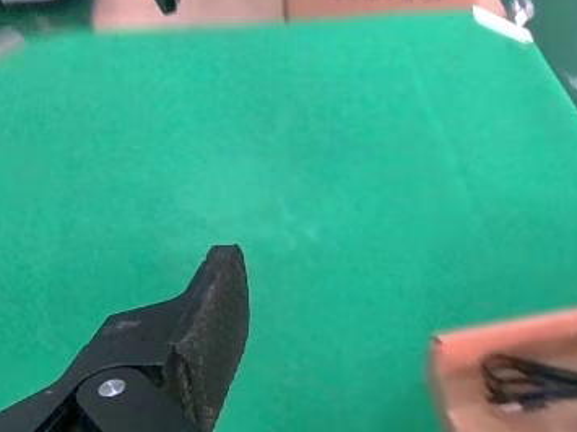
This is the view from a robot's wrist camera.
The spot at pixel column 7, row 135 is how far from the camera? (Unit: centimeters)
66.6 cm.
Give the 3D distance separating the spot at pixel column 51, row 309 and the spot at pixel column 7, row 135. (Unit: centimeters)
20.0 cm.
what is the distance from camera to the spot at pixel column 481, row 95 minus the distance to the spot at pixel column 356, row 401
(Unit: centimeters)
22.2 cm.
Judging by depth only, is the spot at pixel column 57, row 159 nearer to the viewer than the spot at pixel column 51, row 309?
No.
What distance separates the spot at pixel column 449, row 166 from the spot at pixel column 481, row 95? (Unit: centimeters)
11.4 cm.
